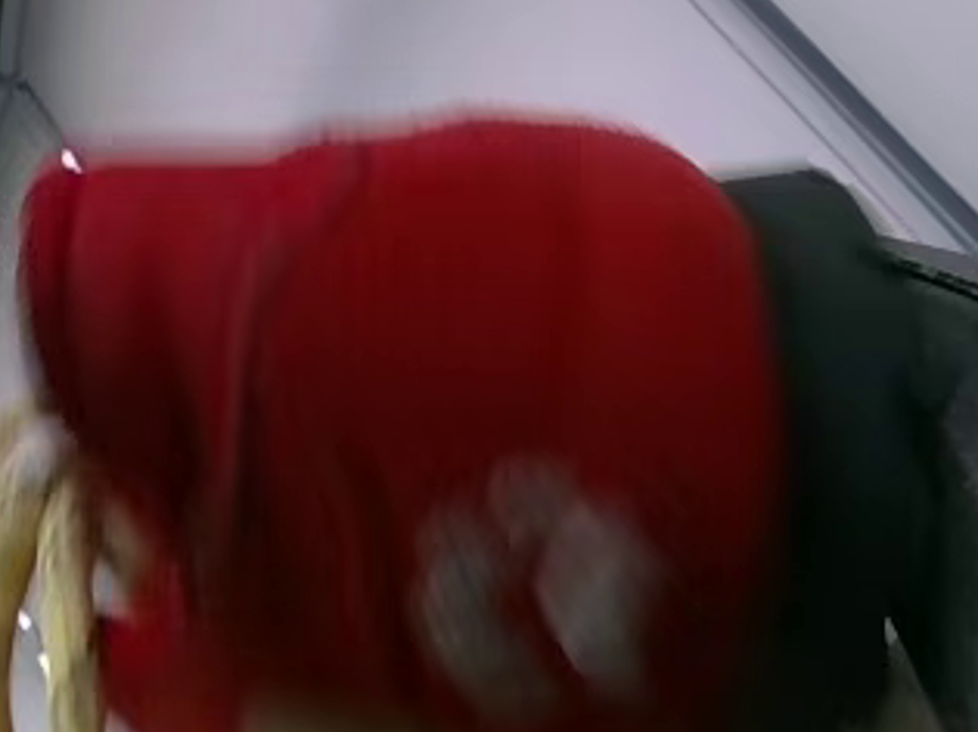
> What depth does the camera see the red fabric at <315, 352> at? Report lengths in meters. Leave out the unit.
0.083
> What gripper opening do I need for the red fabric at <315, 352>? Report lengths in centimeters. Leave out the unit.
4.9
